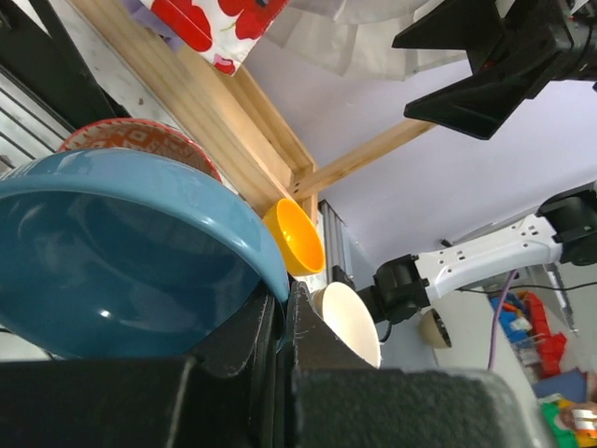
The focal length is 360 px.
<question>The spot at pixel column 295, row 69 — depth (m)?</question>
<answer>0.664m.</answer>
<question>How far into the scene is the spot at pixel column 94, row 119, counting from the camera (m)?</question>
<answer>0.277m.</answer>
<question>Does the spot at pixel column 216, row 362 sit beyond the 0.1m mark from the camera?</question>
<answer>No.</answer>
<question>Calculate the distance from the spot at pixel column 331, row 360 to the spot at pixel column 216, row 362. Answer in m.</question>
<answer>0.023m.</answer>
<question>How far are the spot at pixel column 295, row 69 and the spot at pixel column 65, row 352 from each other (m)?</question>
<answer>0.623m.</answer>
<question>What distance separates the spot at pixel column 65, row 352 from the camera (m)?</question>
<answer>0.150m.</answer>
